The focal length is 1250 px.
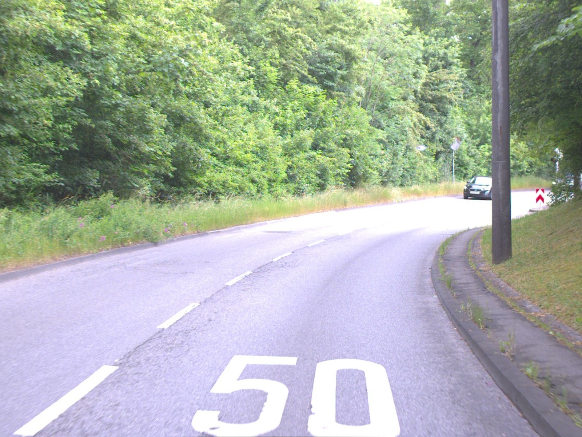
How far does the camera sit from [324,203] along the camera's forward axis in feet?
173

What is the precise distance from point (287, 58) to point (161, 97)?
22113 mm

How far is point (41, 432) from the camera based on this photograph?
800 centimetres

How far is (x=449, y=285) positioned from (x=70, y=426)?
12.6 metres

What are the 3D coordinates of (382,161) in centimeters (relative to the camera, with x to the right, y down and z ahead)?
(465, -288, 6350)

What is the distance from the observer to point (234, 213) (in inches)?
1569

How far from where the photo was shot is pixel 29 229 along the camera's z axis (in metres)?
23.6

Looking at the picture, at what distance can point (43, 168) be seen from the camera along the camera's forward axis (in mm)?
26400

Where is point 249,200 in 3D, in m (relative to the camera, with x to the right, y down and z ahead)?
(-1.43, -0.62, 42.51)

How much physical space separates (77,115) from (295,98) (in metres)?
27.6

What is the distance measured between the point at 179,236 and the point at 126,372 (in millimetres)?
20442

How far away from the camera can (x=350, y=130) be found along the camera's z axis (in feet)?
188

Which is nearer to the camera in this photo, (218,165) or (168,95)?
(168,95)

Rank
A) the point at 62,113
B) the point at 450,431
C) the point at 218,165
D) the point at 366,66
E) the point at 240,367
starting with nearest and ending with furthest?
the point at 450,431, the point at 240,367, the point at 62,113, the point at 218,165, the point at 366,66

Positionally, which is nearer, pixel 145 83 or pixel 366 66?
pixel 145 83

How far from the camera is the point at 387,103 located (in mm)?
70254

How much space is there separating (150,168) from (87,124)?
23.6 ft

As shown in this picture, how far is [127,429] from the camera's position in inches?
324

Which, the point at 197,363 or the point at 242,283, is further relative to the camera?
the point at 242,283

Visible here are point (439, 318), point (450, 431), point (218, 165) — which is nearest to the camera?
point (450, 431)

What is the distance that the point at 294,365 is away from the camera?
11.4 m

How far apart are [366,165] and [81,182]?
32.9m

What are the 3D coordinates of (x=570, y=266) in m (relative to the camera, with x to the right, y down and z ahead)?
(4.36, 0.74, 19.55)
